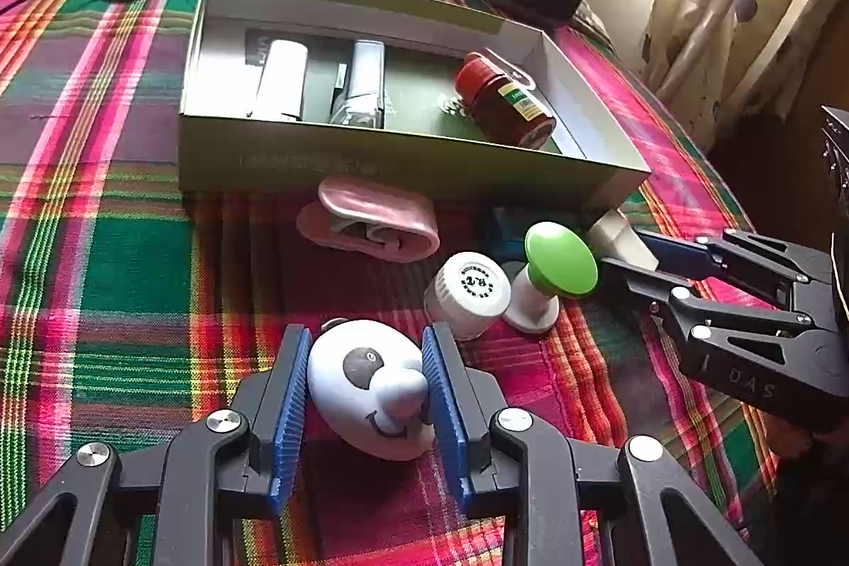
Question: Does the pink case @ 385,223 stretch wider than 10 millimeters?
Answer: Yes.

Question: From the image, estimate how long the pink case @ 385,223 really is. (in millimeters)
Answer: About 47 millimeters.

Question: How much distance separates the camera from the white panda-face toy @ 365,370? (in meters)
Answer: Depth: 0.105 meters.

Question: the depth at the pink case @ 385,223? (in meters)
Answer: The depth is 0.144 meters.

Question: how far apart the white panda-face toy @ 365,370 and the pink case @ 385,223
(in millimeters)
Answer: Around 54 millimeters, point to point.

